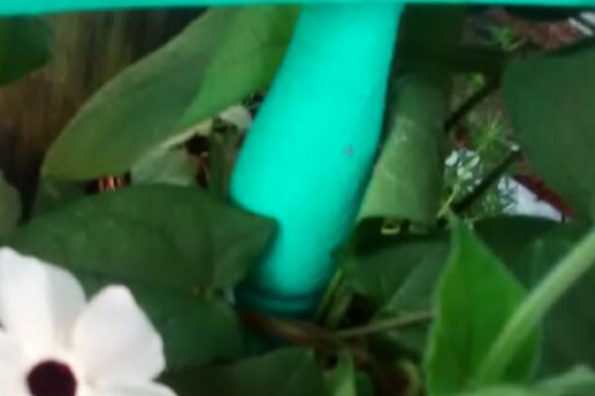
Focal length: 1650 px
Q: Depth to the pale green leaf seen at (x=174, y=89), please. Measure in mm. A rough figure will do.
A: approximately 269 mm
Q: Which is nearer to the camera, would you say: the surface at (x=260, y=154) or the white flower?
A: the white flower
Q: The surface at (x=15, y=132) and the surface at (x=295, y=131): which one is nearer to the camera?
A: the surface at (x=295, y=131)
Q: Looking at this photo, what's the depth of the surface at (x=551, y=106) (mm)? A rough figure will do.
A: approximately 257 mm
